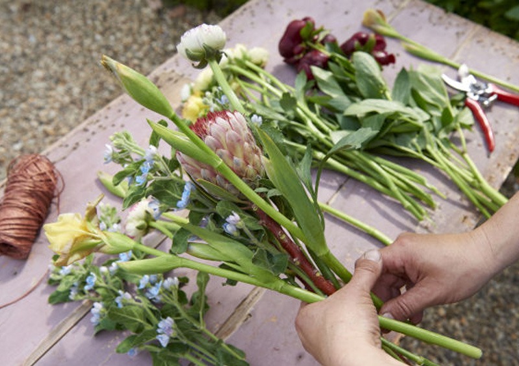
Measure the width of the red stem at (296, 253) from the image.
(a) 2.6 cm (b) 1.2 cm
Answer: b
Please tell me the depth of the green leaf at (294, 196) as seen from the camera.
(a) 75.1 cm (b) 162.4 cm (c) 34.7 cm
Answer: a
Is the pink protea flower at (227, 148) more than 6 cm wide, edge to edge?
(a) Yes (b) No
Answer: a
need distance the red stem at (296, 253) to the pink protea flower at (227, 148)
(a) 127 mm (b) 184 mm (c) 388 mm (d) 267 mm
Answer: a
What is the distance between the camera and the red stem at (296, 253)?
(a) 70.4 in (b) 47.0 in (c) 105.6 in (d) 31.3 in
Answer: d
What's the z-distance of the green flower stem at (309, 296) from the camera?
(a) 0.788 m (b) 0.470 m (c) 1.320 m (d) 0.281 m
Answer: a
